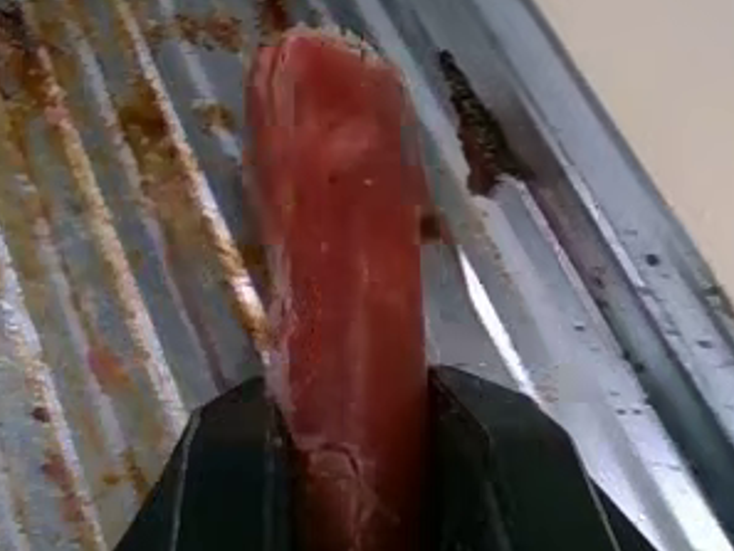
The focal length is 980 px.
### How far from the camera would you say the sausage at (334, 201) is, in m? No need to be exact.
about 0.10 m

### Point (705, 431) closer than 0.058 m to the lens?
no

